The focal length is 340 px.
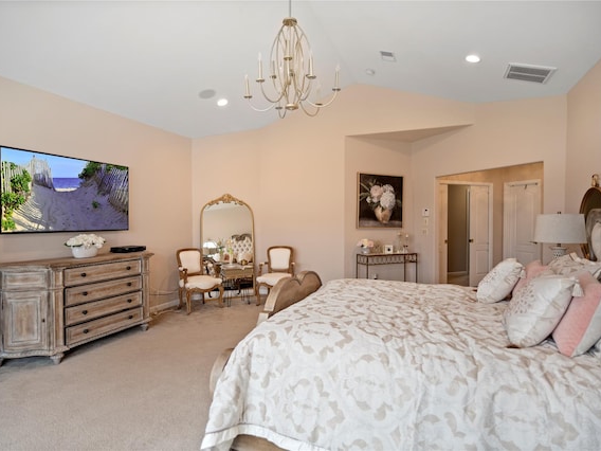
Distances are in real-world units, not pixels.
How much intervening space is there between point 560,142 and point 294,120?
356cm

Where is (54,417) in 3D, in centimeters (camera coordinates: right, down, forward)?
(-168, 131, 226)

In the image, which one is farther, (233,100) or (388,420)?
(233,100)

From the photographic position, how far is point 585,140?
11.1ft

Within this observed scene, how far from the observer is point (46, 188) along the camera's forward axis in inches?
137

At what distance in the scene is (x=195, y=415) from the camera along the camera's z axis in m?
2.31

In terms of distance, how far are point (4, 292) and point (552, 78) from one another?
571cm

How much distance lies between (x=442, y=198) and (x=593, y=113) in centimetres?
296

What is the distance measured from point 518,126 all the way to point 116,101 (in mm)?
4989

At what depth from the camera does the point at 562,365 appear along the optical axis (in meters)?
1.59

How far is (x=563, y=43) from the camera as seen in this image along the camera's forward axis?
2.97m

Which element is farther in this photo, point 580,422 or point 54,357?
point 54,357

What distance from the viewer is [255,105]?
5121 millimetres

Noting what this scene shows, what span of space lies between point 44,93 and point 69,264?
6.04ft

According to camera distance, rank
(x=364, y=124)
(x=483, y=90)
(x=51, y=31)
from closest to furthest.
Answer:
(x=51, y=31)
(x=483, y=90)
(x=364, y=124)

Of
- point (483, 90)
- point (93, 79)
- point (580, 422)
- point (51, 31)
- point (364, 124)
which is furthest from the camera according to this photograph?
point (364, 124)

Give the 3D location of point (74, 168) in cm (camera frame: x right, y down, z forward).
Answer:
(-257, -64, 379)

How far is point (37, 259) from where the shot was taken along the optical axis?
342cm

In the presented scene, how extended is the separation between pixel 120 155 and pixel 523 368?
4681 mm

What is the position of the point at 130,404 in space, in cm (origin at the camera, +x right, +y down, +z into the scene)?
(-124, 130, 243)

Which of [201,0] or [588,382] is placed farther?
[201,0]

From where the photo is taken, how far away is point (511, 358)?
1639 millimetres

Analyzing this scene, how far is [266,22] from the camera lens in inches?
143
